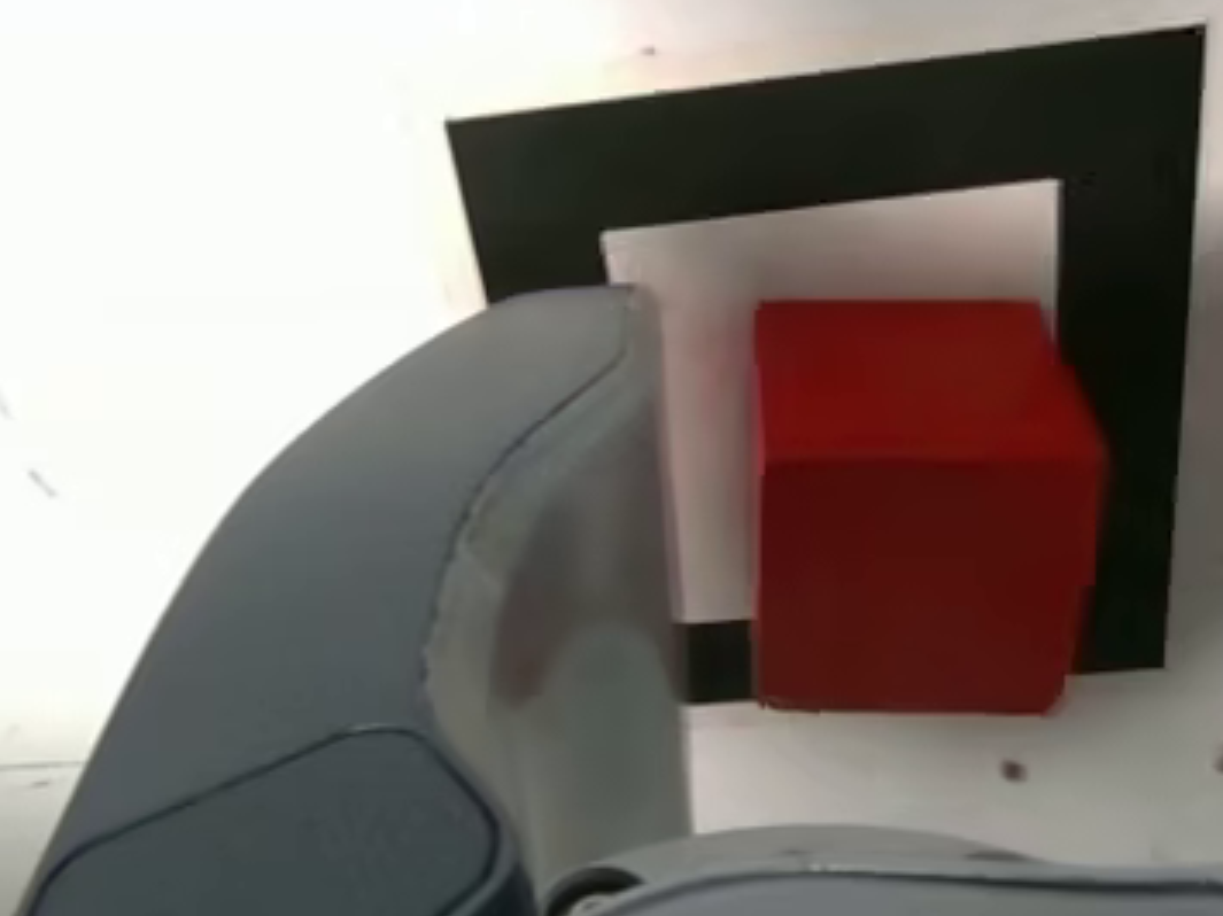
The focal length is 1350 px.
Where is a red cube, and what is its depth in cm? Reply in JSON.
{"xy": [925, 435], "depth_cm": 15.8}
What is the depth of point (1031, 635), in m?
0.17
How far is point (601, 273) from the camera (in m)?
0.19
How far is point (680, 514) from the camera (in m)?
0.21
